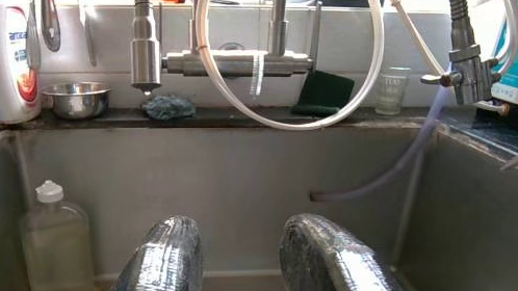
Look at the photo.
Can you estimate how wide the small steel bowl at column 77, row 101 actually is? 2.8 inches
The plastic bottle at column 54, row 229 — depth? 19.3 inches
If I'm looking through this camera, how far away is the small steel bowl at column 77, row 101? 19.5 inches
